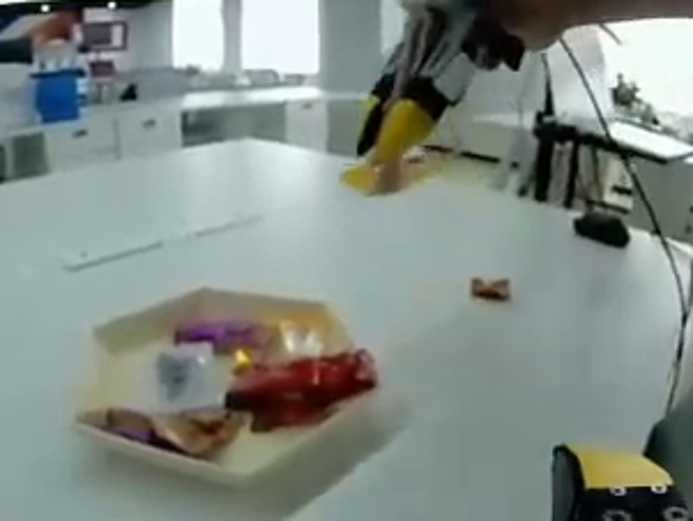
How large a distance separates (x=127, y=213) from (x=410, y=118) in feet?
1.827

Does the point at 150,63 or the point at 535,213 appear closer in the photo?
the point at 535,213

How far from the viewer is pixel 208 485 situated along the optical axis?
25.9cm

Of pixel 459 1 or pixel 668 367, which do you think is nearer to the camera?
pixel 459 1

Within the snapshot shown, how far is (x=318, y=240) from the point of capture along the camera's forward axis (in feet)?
2.129

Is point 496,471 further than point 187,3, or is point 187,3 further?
point 187,3

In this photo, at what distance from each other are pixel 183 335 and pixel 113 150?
2.326 metres

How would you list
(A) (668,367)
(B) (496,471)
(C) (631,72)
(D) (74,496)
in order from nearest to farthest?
(D) (74,496)
(B) (496,471)
(A) (668,367)
(C) (631,72)

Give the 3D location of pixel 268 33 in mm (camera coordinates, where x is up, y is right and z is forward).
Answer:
(2620, -837, 5144)

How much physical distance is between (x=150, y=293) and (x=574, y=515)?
0.468 m

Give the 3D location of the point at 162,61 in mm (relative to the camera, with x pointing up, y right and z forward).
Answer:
(2284, -2042, 4928)

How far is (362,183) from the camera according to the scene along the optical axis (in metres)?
0.358

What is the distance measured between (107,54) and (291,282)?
5237 millimetres

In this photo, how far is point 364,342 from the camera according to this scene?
0.421m

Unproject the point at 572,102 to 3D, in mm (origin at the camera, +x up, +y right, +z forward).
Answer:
(326, 496, 928)

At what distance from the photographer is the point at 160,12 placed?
15.814 feet

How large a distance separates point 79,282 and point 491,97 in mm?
4832

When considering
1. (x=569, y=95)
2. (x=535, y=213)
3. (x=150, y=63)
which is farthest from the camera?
(x=150, y=63)

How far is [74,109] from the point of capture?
217.9 cm

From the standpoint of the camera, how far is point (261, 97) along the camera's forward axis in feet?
10.691

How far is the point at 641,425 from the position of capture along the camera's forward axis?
1.029 ft

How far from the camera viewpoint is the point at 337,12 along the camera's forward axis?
4.427 meters

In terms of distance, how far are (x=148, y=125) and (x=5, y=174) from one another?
1.151 m
